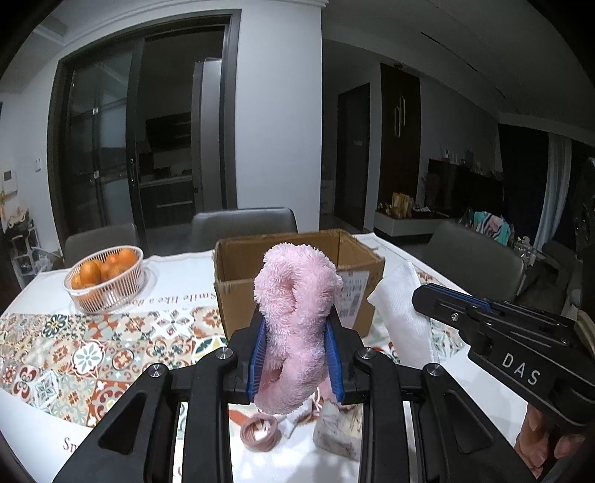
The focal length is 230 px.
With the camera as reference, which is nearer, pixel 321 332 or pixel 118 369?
pixel 321 332

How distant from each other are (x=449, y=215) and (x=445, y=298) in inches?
128.68

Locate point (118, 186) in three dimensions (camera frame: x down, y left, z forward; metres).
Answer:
(-0.773, 2.062, 2.007)

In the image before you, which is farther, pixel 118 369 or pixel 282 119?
pixel 282 119

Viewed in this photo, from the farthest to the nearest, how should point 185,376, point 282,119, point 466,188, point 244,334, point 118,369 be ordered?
point 466,188 > point 282,119 > point 118,369 > point 244,334 > point 185,376

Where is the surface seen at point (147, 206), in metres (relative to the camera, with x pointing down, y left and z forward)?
(-0.687, 2.176, 2.837)

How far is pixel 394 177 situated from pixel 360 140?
2.373ft

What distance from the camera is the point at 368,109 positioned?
2.39 meters

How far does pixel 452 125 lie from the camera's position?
2407 mm

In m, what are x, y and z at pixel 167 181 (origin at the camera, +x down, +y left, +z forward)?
(-1.026, 1.830, 2.815)

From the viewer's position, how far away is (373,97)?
2.21 m

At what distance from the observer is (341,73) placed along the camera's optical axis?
259.6 cm

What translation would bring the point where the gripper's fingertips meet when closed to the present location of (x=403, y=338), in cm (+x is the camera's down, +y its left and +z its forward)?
(2.7, -7.9, 1.4)

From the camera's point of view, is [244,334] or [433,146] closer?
[244,334]

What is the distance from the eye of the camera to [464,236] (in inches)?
21.86

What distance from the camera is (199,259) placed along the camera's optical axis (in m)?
0.64

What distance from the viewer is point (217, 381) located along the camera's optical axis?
6.4cm

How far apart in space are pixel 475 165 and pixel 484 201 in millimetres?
640

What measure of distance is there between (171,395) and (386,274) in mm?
579

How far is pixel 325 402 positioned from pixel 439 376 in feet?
0.71

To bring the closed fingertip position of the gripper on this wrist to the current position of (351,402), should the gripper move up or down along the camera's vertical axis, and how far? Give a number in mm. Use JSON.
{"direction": "down", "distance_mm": 18}

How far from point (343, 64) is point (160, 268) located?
3341 mm

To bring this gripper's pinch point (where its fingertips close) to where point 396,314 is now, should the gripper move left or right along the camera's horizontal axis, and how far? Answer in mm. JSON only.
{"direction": "right", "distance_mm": 75}

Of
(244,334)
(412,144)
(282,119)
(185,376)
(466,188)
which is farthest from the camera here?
(466,188)

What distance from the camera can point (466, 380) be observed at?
24.5 cm

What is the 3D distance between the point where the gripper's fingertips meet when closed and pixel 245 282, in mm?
135

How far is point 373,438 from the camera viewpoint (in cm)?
4.2
